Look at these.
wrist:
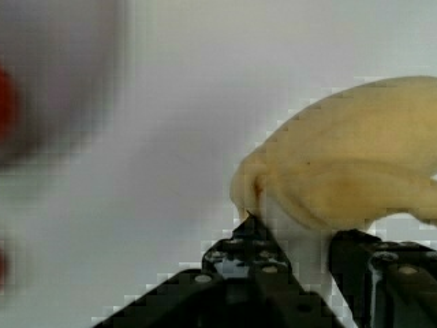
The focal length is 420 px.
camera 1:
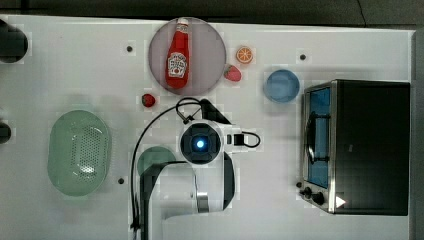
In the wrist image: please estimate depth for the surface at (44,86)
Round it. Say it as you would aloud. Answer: Twenty-seven centimetres.
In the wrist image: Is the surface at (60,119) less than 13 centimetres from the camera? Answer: No.
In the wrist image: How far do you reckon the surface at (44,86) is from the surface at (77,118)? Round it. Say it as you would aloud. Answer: Three centimetres.
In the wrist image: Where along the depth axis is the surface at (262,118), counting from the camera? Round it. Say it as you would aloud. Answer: Twenty-seven centimetres.
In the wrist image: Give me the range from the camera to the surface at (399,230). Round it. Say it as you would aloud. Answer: Twenty-eight centimetres.
